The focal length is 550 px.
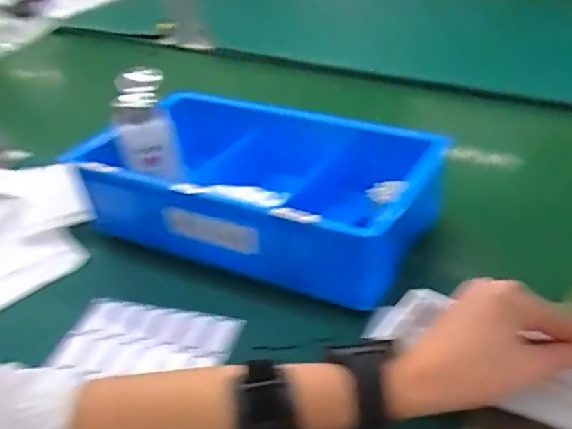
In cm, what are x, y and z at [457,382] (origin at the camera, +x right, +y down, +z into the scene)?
(10.1, 9.9, 30.4)

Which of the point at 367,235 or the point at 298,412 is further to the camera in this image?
the point at 367,235

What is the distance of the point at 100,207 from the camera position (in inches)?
24.54

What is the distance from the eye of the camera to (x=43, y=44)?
4.140 feet

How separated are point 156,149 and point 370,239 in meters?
0.267

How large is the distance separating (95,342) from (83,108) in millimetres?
986

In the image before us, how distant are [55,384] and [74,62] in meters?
1.154

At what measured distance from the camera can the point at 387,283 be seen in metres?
0.480

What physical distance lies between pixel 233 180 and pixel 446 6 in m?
1.162

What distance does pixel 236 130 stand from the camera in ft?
2.140

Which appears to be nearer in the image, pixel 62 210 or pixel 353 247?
pixel 353 247

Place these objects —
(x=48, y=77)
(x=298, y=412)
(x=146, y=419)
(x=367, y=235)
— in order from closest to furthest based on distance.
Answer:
(x=146, y=419), (x=298, y=412), (x=367, y=235), (x=48, y=77)

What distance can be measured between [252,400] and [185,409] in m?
0.035

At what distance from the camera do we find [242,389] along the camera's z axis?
0.289 m

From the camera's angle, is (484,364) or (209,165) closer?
(484,364)

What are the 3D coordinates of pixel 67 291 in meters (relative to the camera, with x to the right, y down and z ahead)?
(-0.232, 0.086, 0.603)

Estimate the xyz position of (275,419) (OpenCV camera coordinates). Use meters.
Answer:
(-0.006, 0.112, 0.286)

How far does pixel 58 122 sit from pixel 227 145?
0.911 meters

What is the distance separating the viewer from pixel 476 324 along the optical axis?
1.025 feet

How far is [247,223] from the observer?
1.668 ft

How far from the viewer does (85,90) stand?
52.99 inches

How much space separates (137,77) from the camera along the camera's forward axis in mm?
620

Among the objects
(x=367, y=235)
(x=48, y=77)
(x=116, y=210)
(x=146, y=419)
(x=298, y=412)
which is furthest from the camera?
(x=48, y=77)
